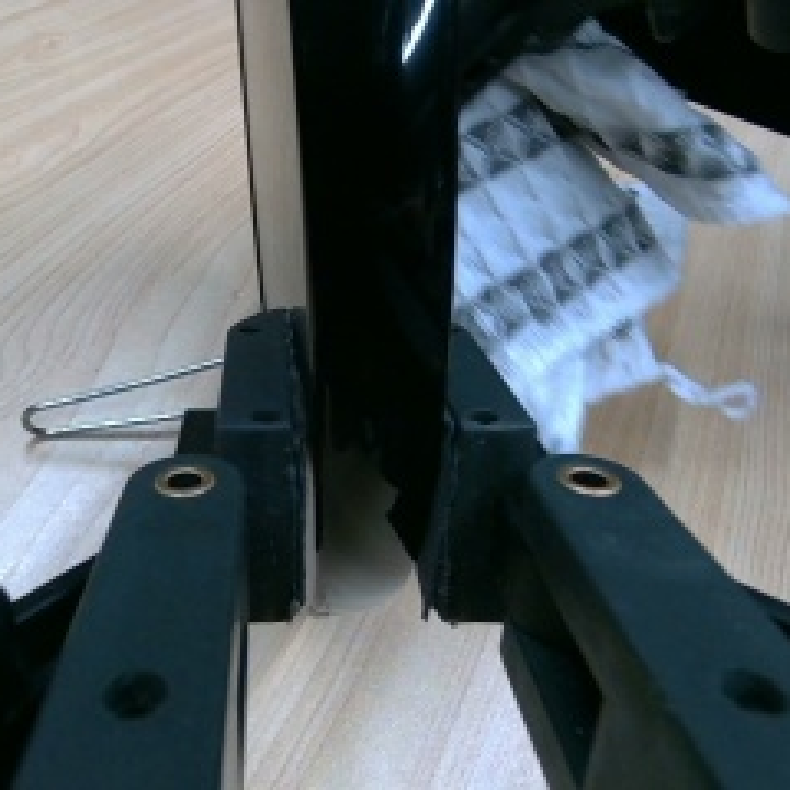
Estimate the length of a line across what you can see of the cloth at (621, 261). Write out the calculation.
Real span ≈ 8.3 cm
Opposite edges: (618, 391), (626, 49)
Span in pixels = √((626 - 618)² + (391 - 49)²) = 342 px
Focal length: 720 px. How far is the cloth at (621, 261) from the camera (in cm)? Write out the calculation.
Depth = focal length × real span / span in pixels = 720 × 8.3 / 342 = 17.5 cm
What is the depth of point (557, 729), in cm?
6.8
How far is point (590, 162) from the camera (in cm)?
17.3
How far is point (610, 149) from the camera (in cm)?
16.8
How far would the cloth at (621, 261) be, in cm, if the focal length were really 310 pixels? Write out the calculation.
Depth = focal length × real span / span in pixels = 310 × 8.3 / 342 = 7.5 cm
